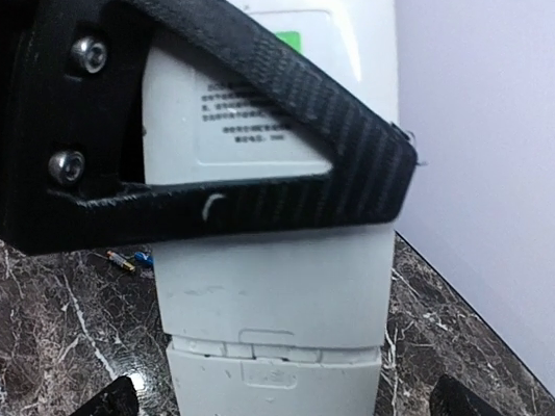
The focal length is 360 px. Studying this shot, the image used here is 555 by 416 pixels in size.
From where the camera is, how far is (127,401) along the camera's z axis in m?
0.078

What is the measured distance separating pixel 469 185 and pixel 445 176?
0.047m

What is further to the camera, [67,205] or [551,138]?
[551,138]

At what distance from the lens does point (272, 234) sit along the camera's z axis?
0.235 ft

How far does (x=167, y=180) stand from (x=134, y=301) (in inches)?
13.25

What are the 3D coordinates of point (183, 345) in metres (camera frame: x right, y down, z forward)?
(-0.023, 0.034, 0.082)

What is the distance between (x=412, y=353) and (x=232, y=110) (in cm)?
43.1

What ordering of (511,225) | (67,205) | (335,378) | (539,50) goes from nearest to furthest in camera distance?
1. (67,205)
2. (335,378)
3. (539,50)
4. (511,225)

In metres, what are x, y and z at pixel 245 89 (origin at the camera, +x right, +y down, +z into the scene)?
(-0.006, -0.022, 0.065)

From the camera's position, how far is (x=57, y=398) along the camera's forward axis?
0.808 ft

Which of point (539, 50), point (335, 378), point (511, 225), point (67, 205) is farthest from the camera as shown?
point (511, 225)

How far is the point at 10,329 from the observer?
27.8 cm

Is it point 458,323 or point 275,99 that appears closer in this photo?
point 275,99

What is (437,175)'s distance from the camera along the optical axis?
56.4 cm

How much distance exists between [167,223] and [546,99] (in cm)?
54.5

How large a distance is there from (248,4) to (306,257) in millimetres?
52

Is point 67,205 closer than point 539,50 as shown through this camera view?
Yes

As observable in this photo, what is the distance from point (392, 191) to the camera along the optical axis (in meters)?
0.066

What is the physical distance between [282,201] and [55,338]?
343mm

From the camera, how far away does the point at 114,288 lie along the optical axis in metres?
0.364

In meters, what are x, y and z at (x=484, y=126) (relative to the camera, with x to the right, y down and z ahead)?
(0.322, -0.130, 0.482)

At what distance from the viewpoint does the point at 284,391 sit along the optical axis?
0.263 ft

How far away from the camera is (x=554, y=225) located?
409 mm
